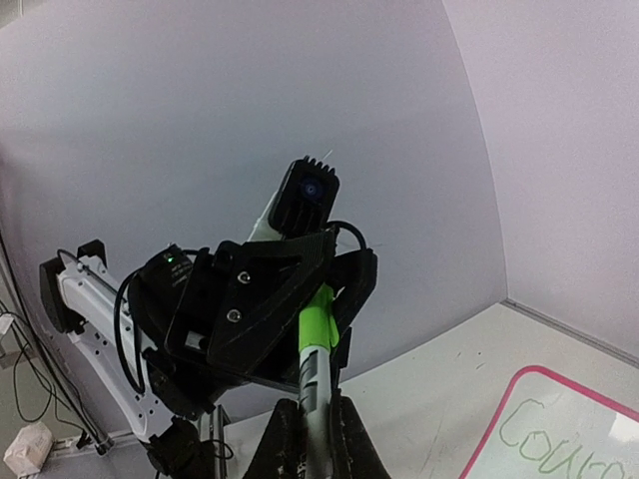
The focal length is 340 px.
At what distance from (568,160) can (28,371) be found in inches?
47.84

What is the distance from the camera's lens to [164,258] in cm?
24.9

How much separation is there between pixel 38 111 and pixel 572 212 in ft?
3.417

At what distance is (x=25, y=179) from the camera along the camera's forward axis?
0.498 m

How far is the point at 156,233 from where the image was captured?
58.2 centimetres

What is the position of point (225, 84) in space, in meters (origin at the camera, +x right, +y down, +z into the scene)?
(-0.156, -0.285, 0.565)

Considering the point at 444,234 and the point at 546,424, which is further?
the point at 444,234

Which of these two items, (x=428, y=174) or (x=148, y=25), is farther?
(x=428, y=174)

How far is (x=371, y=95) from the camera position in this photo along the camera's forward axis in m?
0.635

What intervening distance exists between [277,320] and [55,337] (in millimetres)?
688

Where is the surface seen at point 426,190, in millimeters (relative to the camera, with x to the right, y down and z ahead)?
(247, -110, 701)

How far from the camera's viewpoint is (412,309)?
741 millimetres

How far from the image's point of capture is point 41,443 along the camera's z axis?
57.0cm

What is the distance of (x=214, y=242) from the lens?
2.002 ft

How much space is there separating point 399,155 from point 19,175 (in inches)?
30.37

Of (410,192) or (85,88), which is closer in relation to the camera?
(85,88)

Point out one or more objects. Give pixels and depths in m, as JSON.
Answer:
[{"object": "marker", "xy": [315, 384], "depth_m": 0.097}]

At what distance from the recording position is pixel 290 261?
0.497ft
